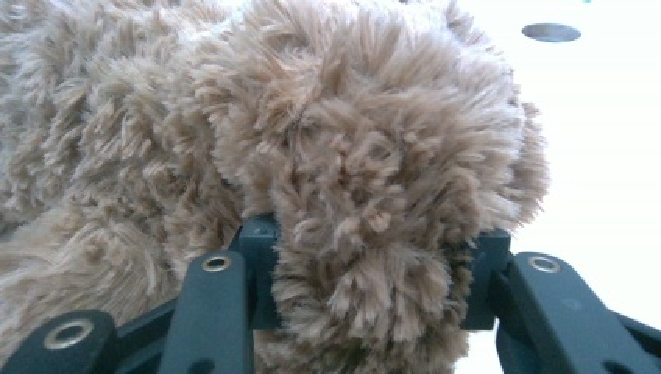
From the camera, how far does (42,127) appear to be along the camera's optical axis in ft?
0.38

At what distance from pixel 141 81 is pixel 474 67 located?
3.50 inches

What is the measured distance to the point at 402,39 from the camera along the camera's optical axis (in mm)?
77

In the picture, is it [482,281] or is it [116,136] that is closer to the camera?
[482,281]

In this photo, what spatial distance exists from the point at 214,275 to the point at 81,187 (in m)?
0.08

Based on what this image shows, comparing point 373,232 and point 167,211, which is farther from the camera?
point 167,211

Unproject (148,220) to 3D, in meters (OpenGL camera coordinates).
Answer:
(-0.056, -0.011, -0.105)

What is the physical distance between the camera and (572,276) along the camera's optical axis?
2.71 inches

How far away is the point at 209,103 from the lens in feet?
0.28

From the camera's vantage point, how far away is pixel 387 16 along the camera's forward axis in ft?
0.26

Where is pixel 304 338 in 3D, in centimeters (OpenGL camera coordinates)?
(-0.6, -3.5, -7.7)

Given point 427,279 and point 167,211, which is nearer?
point 427,279

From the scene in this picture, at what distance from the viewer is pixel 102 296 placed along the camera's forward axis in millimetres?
101

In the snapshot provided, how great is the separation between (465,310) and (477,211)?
0.079ft

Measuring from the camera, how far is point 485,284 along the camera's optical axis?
78mm

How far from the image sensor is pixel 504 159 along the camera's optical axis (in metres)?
0.08

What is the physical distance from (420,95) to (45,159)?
0.12m

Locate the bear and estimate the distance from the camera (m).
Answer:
(351, 141), 0.073 m
